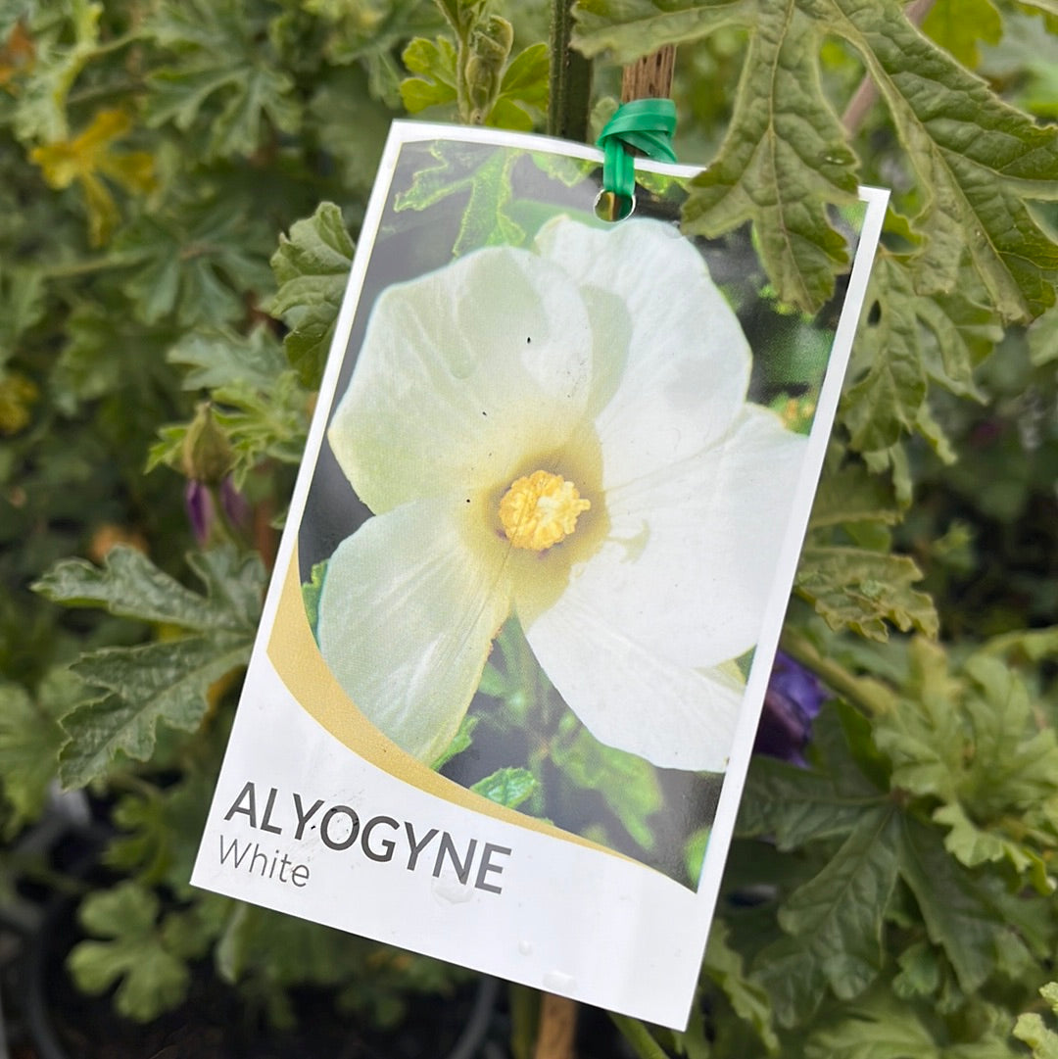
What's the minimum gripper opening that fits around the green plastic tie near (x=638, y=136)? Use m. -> About 0.011 m
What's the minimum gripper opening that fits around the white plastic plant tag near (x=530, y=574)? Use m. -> About 0.073 m
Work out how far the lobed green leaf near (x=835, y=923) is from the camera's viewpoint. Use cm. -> About 30.2 cm
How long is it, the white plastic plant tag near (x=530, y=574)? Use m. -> About 0.119 m
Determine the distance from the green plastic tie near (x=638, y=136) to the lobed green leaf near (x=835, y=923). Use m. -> About 0.152 m
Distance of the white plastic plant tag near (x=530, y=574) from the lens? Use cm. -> About 23.7 cm
